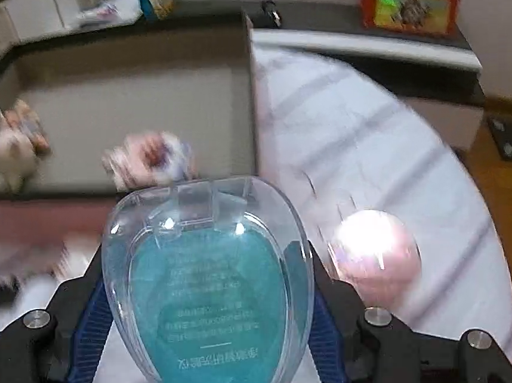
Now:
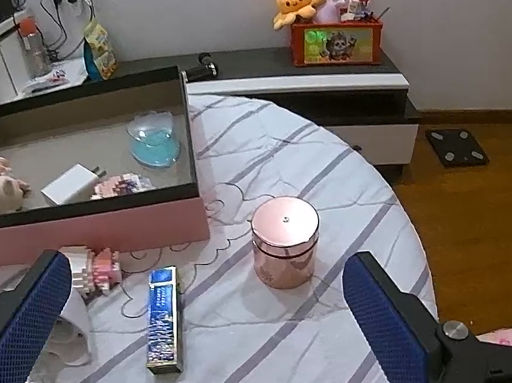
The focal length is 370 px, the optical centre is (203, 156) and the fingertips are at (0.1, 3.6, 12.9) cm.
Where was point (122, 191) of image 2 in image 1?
[157, 160]
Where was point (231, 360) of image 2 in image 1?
out of view
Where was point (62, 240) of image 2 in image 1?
[74, 221]
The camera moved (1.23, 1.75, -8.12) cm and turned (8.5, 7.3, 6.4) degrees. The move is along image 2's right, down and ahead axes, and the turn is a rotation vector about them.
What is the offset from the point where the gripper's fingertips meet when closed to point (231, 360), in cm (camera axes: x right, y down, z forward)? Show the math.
In image 1: out of view, so can't triangulate
Depth ≈ 20.5 cm
Right of the camera ≈ 1.7 cm
Down from the camera ≈ 12.8 cm
From the fingertips = (right, down, depth) - fingertips = (1.7, 12.8, 20.5) - (0.1, 3.6, 12.9) = (1.6, 9.2, 7.6) cm
Would closing now pinch that exact spot? no
